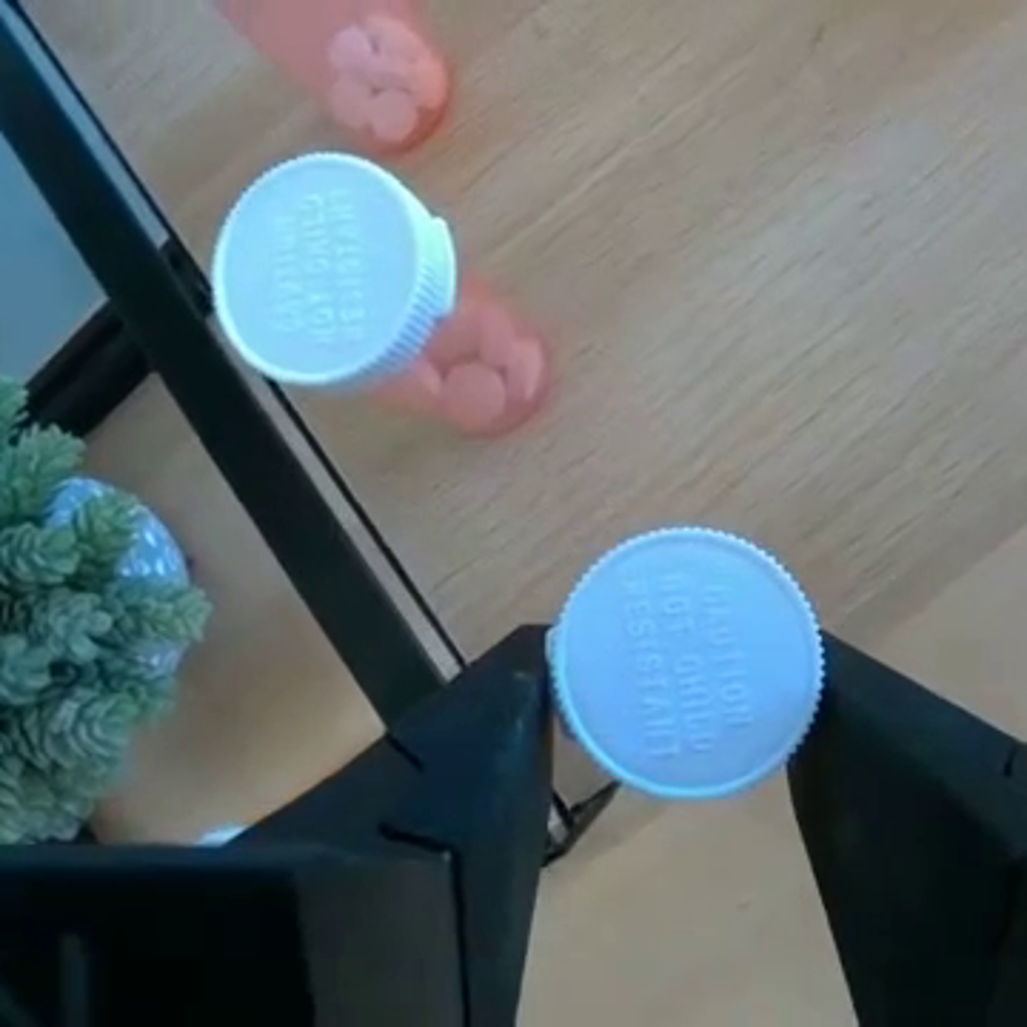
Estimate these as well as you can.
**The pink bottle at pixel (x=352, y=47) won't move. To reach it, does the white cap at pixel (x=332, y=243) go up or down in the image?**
up

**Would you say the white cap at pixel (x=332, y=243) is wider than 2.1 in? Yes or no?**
no

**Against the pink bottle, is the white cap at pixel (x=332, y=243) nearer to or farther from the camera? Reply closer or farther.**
closer

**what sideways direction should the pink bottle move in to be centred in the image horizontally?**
right

